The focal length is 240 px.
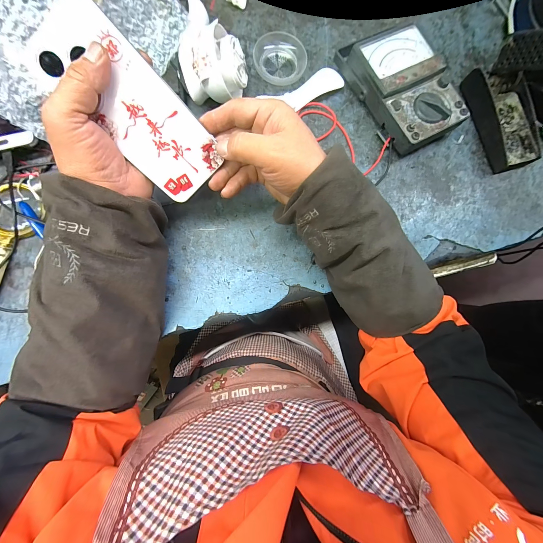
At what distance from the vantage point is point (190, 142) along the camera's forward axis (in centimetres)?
24.2

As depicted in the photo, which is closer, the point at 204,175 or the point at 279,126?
the point at 279,126

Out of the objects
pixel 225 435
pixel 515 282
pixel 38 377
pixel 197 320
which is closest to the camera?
pixel 225 435

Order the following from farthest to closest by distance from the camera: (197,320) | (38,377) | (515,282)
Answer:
(515,282), (197,320), (38,377)

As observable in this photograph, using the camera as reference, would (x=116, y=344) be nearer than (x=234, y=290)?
Yes

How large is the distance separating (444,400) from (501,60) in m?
0.48

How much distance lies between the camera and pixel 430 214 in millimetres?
374

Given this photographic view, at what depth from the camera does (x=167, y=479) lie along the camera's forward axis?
0.569 ft

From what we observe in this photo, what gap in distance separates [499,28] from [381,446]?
0.70 meters

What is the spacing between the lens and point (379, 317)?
0.29 m

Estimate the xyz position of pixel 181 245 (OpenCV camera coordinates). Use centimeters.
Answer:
(-12.4, -3.6, 33.3)

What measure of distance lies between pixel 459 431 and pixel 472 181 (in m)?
0.37

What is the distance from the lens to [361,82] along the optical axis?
35.5cm

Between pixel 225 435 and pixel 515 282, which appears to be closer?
pixel 225 435

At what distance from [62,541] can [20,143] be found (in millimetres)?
418

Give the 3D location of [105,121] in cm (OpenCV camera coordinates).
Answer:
(-15.2, -13.8, 22.3)

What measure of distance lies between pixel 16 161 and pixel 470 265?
2.224 ft

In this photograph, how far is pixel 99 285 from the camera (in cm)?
22.7

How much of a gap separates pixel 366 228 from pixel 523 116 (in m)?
0.39

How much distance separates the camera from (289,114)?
0.743 ft

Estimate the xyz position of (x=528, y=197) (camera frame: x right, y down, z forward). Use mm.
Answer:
(416, -119, 393)

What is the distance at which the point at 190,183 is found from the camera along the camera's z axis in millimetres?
260

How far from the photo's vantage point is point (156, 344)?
0.954 feet
